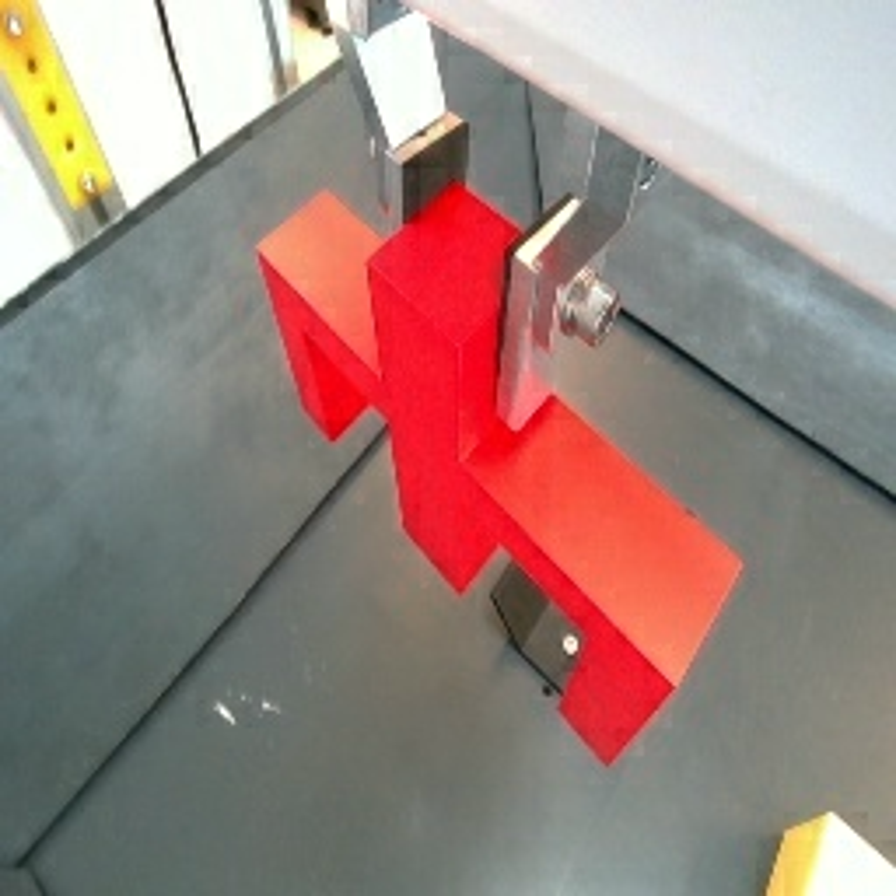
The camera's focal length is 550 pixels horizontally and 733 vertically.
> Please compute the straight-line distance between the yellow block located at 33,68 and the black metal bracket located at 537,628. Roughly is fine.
44 centimeters.
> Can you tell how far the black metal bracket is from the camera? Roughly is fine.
39 centimeters.
